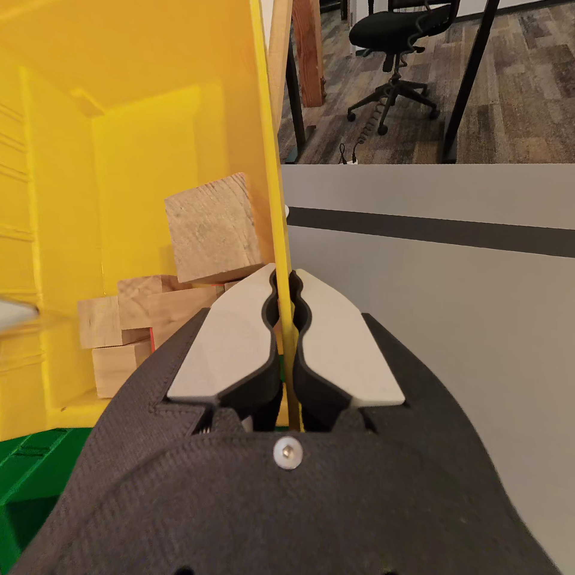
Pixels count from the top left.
what depth is pixel (426,155) at
Reply in plain English.
=> About 1559 millimetres from the camera.
Find the real distance, not the image one, between pixel (125,31) and pixel (82,324). Reply in plain English.
=> Roughly 217 millimetres in a straight line.
Is distance camera to pixel (451,302) smaller than 130 millimetres?
=> no
Not the pixel distance, the real one: how far is pixel (451,302) from pixel (90,364)? Reply in plain English.
=> Estimated: 368 millimetres.
Which of the two, pixel (125,31) or pixel (503,380), is further from the camera? Reply in plain English.
=> I think pixel (503,380).
